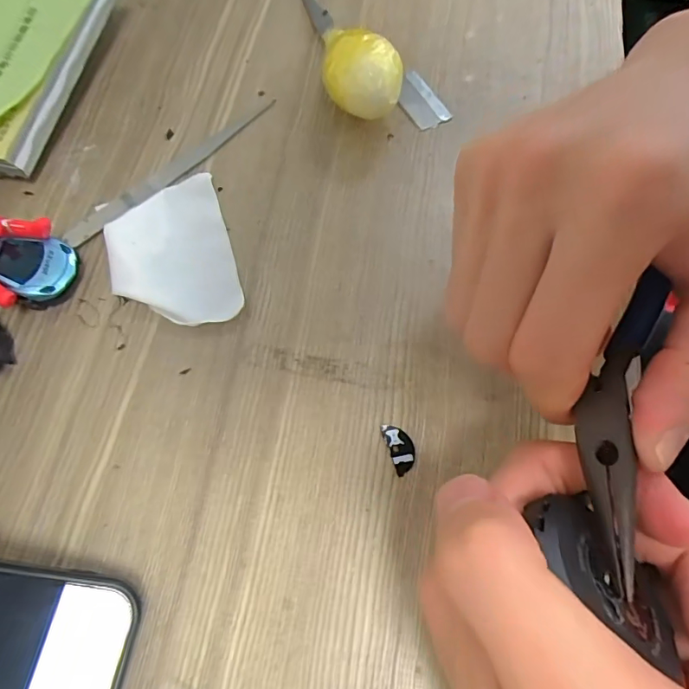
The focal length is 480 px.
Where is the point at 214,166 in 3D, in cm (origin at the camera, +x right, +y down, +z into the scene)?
(-6.5, -8.9, 24.0)

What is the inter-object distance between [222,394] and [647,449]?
14.7 centimetres

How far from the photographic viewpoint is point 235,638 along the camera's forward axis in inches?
6.42

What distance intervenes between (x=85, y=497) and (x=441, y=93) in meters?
0.255

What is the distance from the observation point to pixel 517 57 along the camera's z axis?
0.876 ft

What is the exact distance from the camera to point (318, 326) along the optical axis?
20.7 cm

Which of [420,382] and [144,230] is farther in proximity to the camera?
[144,230]

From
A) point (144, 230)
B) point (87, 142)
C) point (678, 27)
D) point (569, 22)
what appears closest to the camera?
point (678, 27)

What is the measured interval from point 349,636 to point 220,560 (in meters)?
0.052

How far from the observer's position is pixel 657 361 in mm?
125

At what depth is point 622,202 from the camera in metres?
0.106

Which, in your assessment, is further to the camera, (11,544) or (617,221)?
(11,544)

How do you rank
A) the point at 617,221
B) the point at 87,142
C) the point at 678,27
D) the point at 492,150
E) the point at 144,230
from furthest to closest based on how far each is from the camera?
1. the point at 87,142
2. the point at 144,230
3. the point at 678,27
4. the point at 492,150
5. the point at 617,221

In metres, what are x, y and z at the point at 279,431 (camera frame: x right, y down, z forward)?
(-0.026, 0.034, 0.189)

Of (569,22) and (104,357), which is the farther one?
(569,22)

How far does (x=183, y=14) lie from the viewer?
287 mm

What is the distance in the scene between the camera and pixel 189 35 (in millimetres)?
278

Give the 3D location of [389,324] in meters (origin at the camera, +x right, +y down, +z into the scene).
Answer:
(0.019, -0.009, 0.207)

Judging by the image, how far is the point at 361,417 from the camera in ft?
0.627

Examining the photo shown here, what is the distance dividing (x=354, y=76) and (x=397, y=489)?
179mm

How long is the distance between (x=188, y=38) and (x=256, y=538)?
274 mm

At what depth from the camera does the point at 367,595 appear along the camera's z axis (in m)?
0.166

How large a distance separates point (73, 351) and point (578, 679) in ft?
0.680
